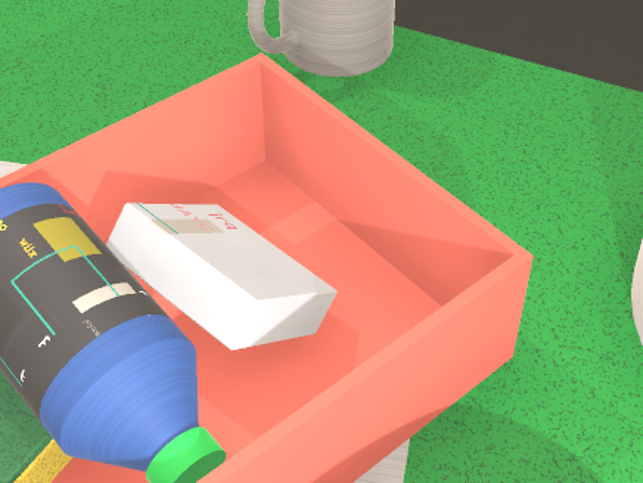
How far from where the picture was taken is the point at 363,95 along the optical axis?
66.9cm

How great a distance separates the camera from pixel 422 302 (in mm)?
544

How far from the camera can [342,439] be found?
17.41 inches

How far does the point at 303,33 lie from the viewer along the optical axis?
66.5 cm

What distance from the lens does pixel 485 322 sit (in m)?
0.47
